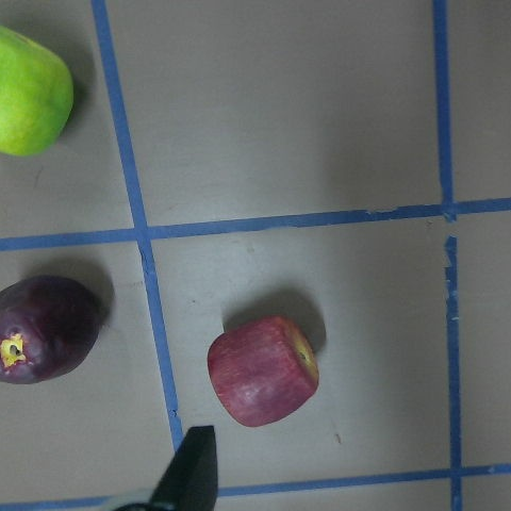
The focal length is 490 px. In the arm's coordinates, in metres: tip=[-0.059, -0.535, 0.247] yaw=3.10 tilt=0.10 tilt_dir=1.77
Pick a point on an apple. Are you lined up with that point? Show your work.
Apple: pixel (262, 364)
Where the gripper would land: (335, 265)
Offset right in the image: about -0.054 m
Offset up in the image: about -0.054 m
Image right, in the arm's axes = (cos(yaw), sin(yaw)) = (cos(3.10), sin(3.10)) = (-0.999, 0.042)
Image up, in the arm's axes = (-sin(yaw), cos(yaw)) = (-0.042, -0.999)
Move = offset right * image right + offset up * image up = -0.054 * (-0.999, 0.042) + (-0.054) * (-0.042, -0.999) = (0.056, 0.052) m
Goal = tip + move = (-0.059, -0.535) + (0.056, 0.052) = (-0.003, -0.483) m
Length of the move = sqrt(0.056^2 + 0.052^2) = 0.076 m
Lined up (within 0.02 m)? 0.076 >= 0.02, so no
